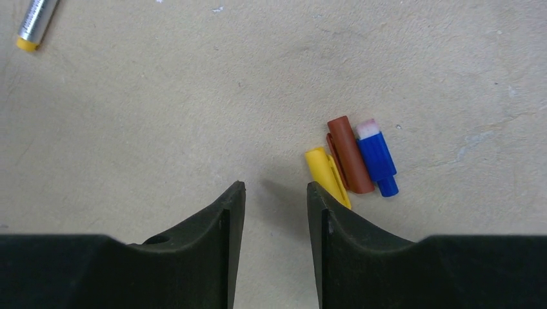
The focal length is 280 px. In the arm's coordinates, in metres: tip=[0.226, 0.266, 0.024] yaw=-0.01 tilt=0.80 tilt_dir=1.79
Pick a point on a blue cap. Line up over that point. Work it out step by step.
Blue cap: at (378, 161)
Spot straight below the gripper: (281, 182)
Error right in the image ≈ 0.053 m
Error up in the image ≈ 0.016 m
Image right, in the arm's axes = (cos(yaw), sin(yaw)) = (cos(-0.01), sin(-0.01)) = (1.000, -0.010)
Image up, in the arm's axes = (-sin(yaw), cos(yaw)) = (0.010, 1.000)
Move = error right × image right + error up × image up = 0.053 × (1.000, -0.010) + 0.016 × (0.010, 1.000) = (0.053, 0.015) m
New position = tip + move = (0.226, 0.266) + (0.053, 0.015) = (0.279, 0.281) m
Length of the move = √(0.053² + 0.015²) = 0.055 m
Lined up to begin with (within 0.02 m)? 0.055 ≥ 0.02, so no
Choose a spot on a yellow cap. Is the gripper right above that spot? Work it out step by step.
Yellow cap: at (322, 168)
Spot straight below the gripper: (281, 182)
Error right in the image ≈ 0.025 m
Error up in the image ≈ 0.010 m
Image right, in the arm's axes = (cos(yaw), sin(yaw)) = (cos(-0.01), sin(-0.01)) = (1.000, -0.010)
Image up, in the arm's axes = (-sin(yaw), cos(yaw)) = (0.010, 1.000)
Move = error right × image right + error up × image up = 0.025 × (1.000, -0.010) + 0.010 × (0.010, 1.000) = (0.025, 0.010) m
New position = tip + move = (0.226, 0.266) + (0.025, 0.010) = (0.251, 0.276) m
Length of the move = √(0.025² + 0.010²) = 0.027 m
Lined up (within 0.02 m)? 0.027 ≥ 0.02, so no
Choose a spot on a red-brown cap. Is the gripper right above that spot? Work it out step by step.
Red-brown cap: at (350, 154)
Spot straight below the gripper: (281, 182)
Error right in the image ≈ 0.039 m
Error up in the image ≈ 0.018 m
Image right, in the arm's axes = (cos(yaw), sin(yaw)) = (cos(-0.01), sin(-0.01)) = (1.000, -0.010)
Image up, in the arm's axes = (-sin(yaw), cos(yaw)) = (0.010, 1.000)
Move = error right × image right + error up × image up = 0.039 × (1.000, -0.010) + 0.018 × (0.010, 1.000) = (0.039, 0.018) m
New position = tip + move = (0.226, 0.266) + (0.039, 0.018) = (0.265, 0.284) m
Length of the move = √(0.039² + 0.018²) = 0.043 m
Lined up (within 0.02 m)? 0.043 ≥ 0.02, so no
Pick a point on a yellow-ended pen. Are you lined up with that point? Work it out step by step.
Yellow-ended pen: at (37, 18)
Spot straight below the gripper: (281, 182)
Error right in the image ≈ -0.153 m
Error up in the image ≈ 0.101 m
Image right, in the arm's axes = (cos(yaw), sin(yaw)) = (cos(-0.01), sin(-0.01)) = (1.000, -0.010)
Image up, in the arm's axes = (-sin(yaw), cos(yaw)) = (0.010, 1.000)
Move = error right × image right + error up × image up = -0.153 × (1.000, -0.010) + 0.101 × (0.010, 1.000) = (-0.152, 0.103) m
New position = tip + move = (0.226, 0.266) + (-0.152, 0.103) = (0.074, 0.369) m
Length of the move = √((-0.152)² + 0.103²) = 0.184 m
Lined up (within 0.02 m)? 0.184 ≥ 0.02, so no
